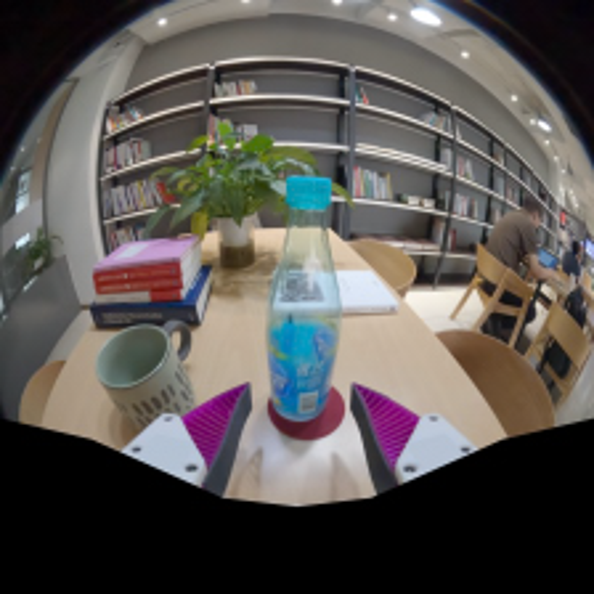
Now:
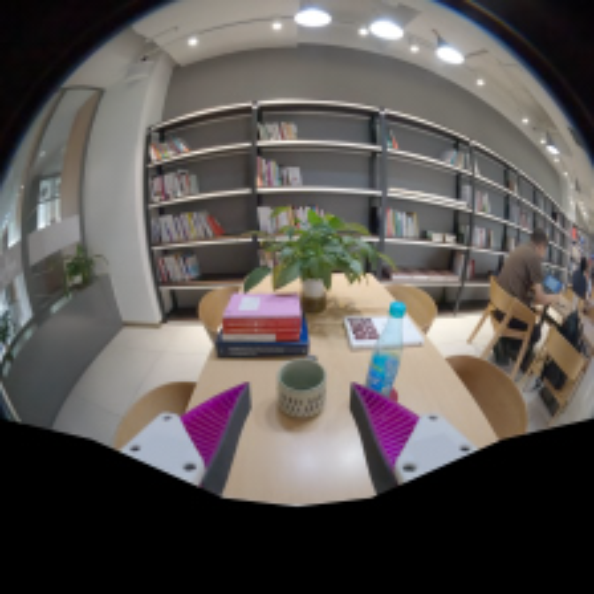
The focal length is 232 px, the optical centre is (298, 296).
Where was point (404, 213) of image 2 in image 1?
[375, 173]
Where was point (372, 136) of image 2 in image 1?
[340, 93]
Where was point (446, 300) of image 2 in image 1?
[424, 273]
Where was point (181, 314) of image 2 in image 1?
hidden
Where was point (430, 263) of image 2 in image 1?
[406, 231]
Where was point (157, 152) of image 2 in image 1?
[113, 123]
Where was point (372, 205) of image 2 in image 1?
[339, 164]
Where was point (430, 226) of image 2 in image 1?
[406, 190]
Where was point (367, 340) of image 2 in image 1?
[299, 302]
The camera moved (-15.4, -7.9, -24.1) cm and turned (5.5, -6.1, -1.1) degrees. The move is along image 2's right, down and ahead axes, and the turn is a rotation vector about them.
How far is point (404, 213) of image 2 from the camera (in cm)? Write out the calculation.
Match in image 1: (375, 173)
Lens distortion: too large to triangulate
Depth by eye ≈ 192.2 cm
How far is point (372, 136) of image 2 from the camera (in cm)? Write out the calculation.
Match in image 1: (340, 93)
Lens distortion: too large to triangulate
Depth by eye ≈ 171.5 cm
